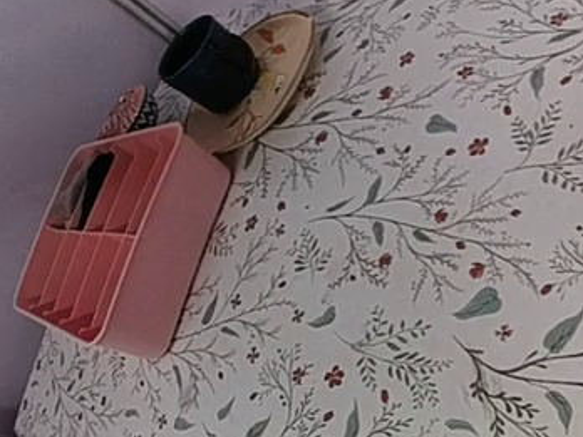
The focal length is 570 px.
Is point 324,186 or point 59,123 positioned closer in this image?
point 324,186

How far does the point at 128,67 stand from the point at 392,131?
608mm

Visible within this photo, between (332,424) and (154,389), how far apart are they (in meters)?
0.236

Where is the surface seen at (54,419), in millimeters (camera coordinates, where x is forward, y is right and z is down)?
(684, -323, 252)

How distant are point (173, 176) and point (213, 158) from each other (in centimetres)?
5.9

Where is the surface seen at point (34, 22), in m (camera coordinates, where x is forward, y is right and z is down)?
(0.814, -0.411, -0.312)

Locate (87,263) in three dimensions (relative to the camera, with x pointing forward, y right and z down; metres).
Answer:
(0.661, -0.246, 0.049)

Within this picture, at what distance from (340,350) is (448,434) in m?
0.111

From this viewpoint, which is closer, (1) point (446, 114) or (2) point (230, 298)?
(1) point (446, 114)

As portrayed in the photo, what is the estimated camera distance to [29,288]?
0.715 meters

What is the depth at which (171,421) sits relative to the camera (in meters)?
0.512

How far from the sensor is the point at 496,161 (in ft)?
1.276

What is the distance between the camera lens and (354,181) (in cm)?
48.0

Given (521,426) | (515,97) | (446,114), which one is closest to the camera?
(521,426)

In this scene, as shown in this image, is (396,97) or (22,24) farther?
(22,24)

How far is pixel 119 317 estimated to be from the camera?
509 millimetres

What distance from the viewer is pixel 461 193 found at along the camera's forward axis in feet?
1.304

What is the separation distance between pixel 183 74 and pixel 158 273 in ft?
0.706

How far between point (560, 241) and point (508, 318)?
0.194 ft

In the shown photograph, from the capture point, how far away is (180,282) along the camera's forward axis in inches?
22.19

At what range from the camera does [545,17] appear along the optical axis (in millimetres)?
417

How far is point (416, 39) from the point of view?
0.512 metres

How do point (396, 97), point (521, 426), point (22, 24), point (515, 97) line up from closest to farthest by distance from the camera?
1. point (521, 426)
2. point (515, 97)
3. point (396, 97)
4. point (22, 24)
